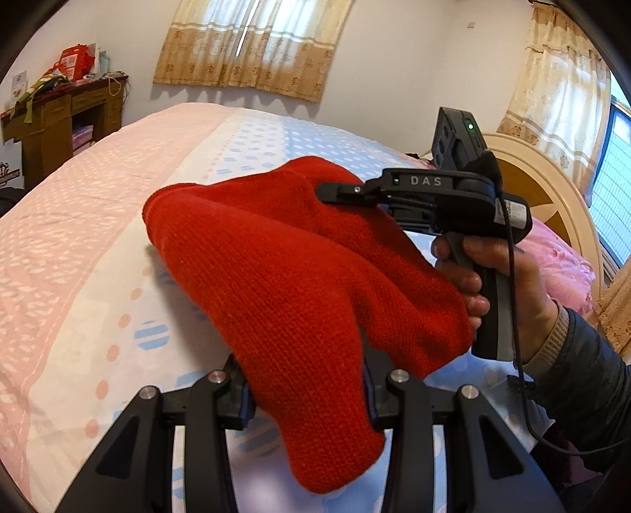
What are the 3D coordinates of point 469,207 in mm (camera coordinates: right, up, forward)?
(80, 31, 98)

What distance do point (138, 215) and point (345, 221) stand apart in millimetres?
284

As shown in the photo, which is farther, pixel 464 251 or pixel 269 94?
pixel 269 94

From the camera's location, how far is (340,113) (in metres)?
1.87

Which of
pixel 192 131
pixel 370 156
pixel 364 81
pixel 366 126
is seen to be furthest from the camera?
pixel 366 126

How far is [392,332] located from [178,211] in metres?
0.13

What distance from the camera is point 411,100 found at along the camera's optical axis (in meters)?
1.77

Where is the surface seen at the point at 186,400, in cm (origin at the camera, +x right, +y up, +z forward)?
(-4.2, -4.5, 6.7)

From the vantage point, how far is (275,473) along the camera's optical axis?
113 millimetres

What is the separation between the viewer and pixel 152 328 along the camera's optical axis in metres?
0.17

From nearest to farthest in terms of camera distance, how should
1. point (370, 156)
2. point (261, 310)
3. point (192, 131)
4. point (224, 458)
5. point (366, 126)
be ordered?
point (224, 458) → point (261, 310) → point (192, 131) → point (370, 156) → point (366, 126)

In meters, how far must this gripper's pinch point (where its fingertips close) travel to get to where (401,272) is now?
0.06

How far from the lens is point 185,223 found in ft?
0.34

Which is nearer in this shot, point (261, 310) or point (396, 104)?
point (261, 310)

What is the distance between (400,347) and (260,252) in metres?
0.09

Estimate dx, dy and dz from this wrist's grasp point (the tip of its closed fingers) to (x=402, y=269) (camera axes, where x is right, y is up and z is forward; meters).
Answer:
(0.054, 0.035, 0.001)

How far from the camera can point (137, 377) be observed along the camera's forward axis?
0.13m

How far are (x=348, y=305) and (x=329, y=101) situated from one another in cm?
227.5

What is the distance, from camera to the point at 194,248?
3.80 inches

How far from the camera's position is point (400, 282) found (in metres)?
0.13

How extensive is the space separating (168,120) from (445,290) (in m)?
0.94

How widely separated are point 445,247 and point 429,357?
67 mm

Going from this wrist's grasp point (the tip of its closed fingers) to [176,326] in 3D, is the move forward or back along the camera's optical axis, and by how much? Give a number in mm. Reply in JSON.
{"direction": "forward", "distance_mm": 47}

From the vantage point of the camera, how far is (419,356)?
0.12m

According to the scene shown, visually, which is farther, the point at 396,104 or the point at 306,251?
the point at 396,104

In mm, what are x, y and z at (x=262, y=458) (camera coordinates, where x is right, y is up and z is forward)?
(-30, -123, 120)

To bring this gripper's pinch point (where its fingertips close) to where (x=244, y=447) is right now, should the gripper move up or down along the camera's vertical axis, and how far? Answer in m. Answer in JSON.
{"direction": "down", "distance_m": 0.082}
